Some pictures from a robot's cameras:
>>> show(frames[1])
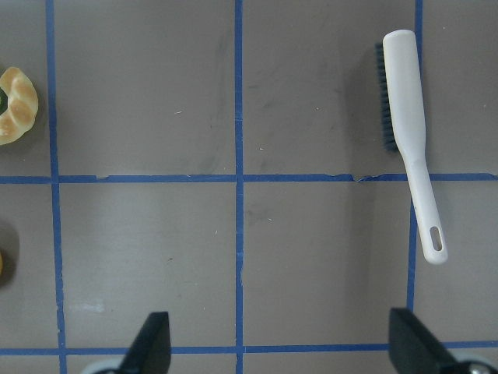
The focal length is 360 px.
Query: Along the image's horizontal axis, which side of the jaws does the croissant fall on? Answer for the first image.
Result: Left.
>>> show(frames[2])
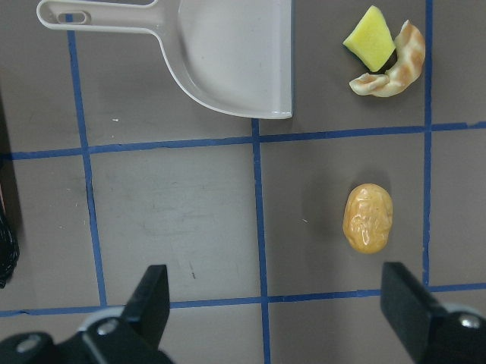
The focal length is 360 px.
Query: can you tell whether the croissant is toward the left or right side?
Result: Right.
